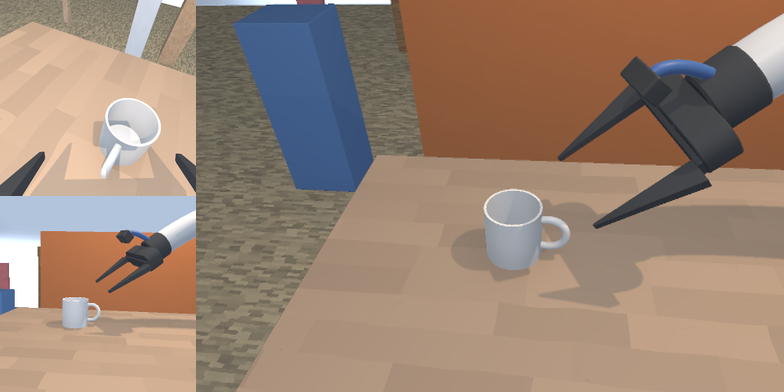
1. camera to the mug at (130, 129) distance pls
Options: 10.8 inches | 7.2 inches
10.8 inches
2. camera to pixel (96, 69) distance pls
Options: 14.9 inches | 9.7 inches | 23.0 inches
14.9 inches
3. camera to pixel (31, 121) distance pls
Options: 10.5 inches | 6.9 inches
10.5 inches
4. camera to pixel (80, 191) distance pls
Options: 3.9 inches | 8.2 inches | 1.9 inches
8.2 inches
